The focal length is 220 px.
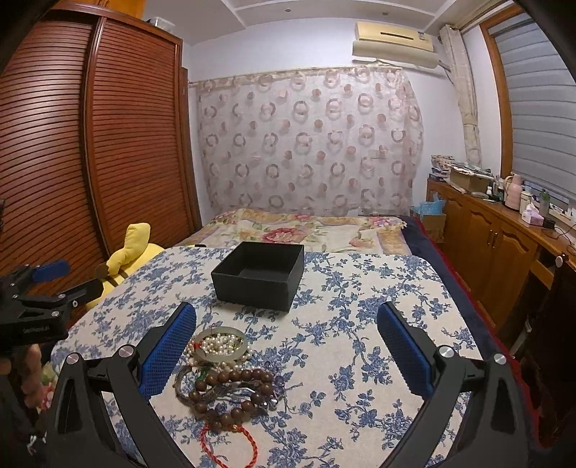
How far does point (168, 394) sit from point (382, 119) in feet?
7.648

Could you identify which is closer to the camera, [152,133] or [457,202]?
[152,133]

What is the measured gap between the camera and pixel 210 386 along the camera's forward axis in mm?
197

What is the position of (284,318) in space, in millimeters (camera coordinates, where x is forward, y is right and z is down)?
(321, -4, 113)

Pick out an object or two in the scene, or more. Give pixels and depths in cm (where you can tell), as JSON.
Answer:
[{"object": "blue-flowered table", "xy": [360, 324], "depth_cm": 29.5}, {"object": "red cord", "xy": [230, 446]}, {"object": "open black box", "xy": [260, 274]}, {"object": "floral cover", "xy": [306, 230], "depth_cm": 136.7}, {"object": "brown bead bracelet", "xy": [234, 394]}]

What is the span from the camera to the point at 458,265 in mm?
1365

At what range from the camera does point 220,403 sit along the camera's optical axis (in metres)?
0.190

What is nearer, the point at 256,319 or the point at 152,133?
the point at 256,319

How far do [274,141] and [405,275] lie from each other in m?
2.000

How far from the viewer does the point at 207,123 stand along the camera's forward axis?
2040mm

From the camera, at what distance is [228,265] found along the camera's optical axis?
1.294 feet

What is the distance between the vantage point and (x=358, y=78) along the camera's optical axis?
1.628m

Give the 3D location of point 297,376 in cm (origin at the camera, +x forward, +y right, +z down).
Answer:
(22.6, 1.2, 15.6)

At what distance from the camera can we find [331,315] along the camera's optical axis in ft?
1.046

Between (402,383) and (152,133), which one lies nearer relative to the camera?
(402,383)

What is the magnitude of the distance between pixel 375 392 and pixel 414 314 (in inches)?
6.00

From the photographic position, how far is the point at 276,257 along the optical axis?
43.7cm

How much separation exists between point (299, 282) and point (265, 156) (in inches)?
77.88
